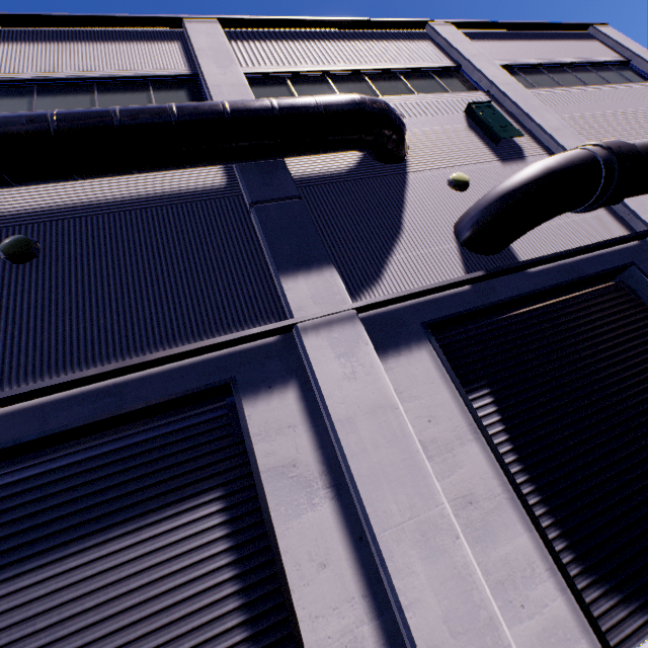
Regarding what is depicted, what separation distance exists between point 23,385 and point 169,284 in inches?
84.2

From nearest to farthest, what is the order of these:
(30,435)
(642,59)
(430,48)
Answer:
(30,435) → (430,48) → (642,59)

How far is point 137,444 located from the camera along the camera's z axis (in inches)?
161

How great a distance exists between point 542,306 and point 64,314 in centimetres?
793

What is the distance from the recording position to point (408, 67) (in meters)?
9.68

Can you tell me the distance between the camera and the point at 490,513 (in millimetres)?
3945

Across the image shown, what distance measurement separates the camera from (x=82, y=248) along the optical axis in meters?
5.07

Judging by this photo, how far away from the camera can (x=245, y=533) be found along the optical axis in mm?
3777

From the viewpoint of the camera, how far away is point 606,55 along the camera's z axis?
12.4m

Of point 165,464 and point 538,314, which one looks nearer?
point 165,464

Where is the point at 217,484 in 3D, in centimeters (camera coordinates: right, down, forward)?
(-131, 197, 398)

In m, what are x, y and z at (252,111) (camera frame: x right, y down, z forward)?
(-1.22, -3.62, 5.53)

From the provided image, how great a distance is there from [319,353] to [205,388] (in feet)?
5.13

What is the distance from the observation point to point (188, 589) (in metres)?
3.47

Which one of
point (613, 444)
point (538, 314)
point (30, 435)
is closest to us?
point (30, 435)

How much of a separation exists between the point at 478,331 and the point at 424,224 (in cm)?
233

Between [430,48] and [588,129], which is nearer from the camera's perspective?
[588,129]

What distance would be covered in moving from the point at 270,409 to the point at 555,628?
3903mm

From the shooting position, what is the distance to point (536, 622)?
348cm

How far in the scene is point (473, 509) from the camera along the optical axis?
3943 millimetres

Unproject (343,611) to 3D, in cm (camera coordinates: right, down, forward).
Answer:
(20, 294, 332)

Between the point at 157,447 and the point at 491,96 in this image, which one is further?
the point at 491,96

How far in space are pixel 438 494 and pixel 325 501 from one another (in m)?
1.33
